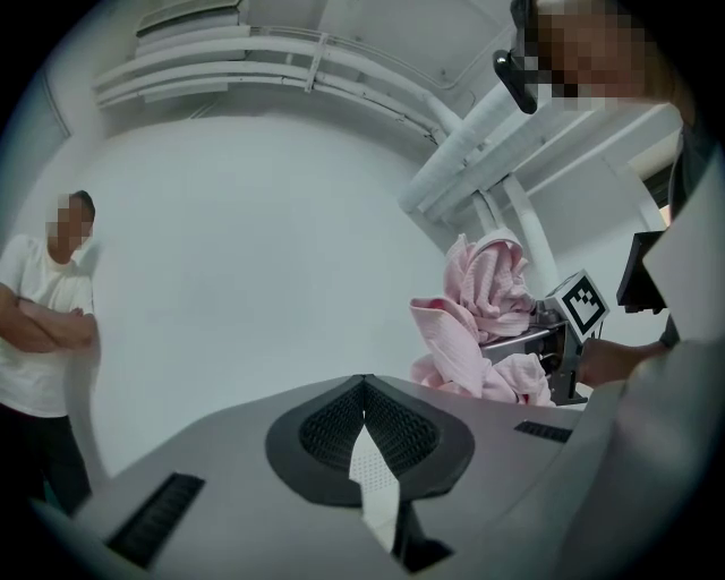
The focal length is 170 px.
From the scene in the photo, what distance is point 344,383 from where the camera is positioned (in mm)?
95

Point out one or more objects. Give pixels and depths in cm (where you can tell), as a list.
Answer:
- pink cloth (480,306)
- point (363,380): 9.8 cm

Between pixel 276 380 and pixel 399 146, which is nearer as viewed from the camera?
pixel 276 380

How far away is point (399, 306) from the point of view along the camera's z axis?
70.1 cm

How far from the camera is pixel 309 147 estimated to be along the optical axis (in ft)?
2.472

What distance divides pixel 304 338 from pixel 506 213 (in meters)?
1.132

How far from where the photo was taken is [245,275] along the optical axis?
489 mm

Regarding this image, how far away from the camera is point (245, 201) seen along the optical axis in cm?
54.7

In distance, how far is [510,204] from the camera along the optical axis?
0.689m

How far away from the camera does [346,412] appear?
0.080 metres

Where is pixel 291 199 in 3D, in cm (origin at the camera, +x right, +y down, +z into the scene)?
(-29.6, -37.2, 62.9)

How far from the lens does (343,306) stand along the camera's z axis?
1.965 feet

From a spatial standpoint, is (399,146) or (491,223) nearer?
(491,223)

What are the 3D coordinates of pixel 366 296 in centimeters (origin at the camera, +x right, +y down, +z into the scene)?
(1.2, 2.5, 64.9)

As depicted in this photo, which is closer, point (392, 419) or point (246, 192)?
point (392, 419)

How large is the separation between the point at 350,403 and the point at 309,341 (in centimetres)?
47.3

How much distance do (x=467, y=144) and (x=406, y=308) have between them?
76.2cm

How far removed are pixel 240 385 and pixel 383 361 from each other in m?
0.477
